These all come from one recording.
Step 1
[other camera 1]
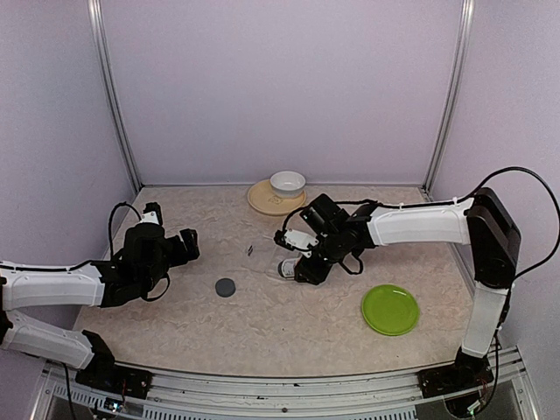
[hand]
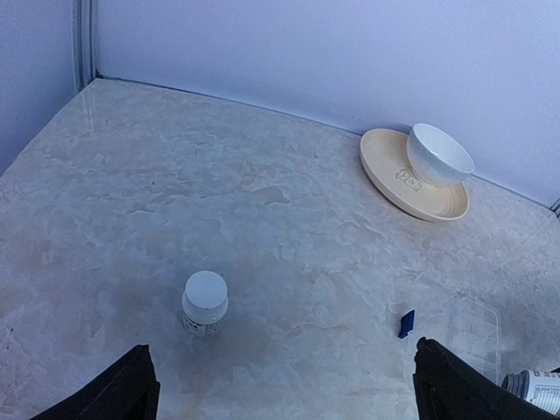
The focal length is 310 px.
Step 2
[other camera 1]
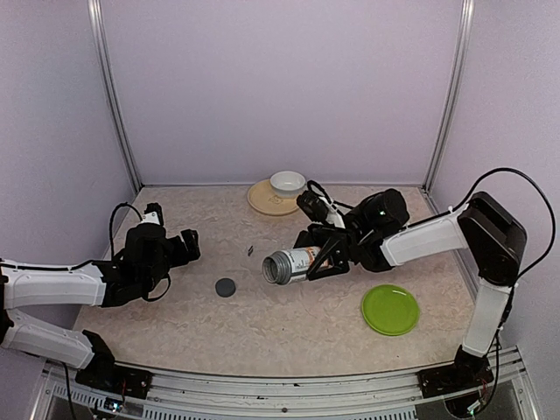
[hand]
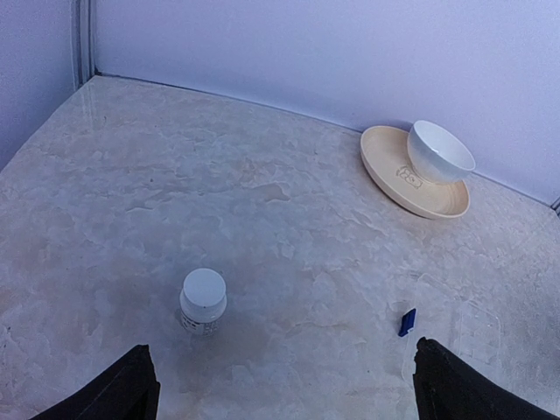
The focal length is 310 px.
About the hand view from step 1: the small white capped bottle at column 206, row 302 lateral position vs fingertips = Left 4.9 centimeters.
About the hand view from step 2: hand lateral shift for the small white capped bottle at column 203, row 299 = Left 5.0 centimeters.
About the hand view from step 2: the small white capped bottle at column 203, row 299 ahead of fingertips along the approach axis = 8.2 centimeters.
